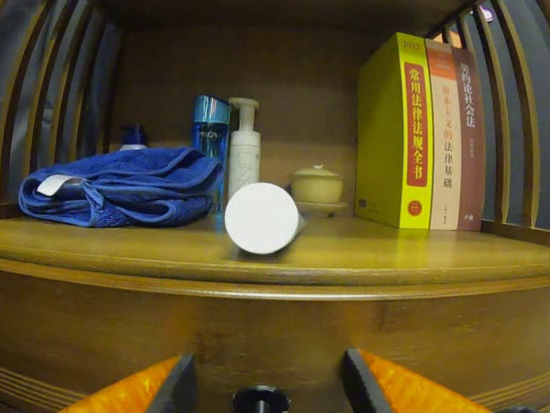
Guess how far the spot at (136, 140) is from the lens. I need it in centimetres. Digits only.
47.2
Find the depth of the blue bottle at (210, 127). I need it in centimetres. Digits only.
43.9
Tell me how far into the scene the folded blue towel at (121, 187) sits, measured from the camera. I need it in centimetres. Digits only.
24.4
How far back from the lens is the white pump bottle at (244, 147), in centimetres? Digits only.
46.9
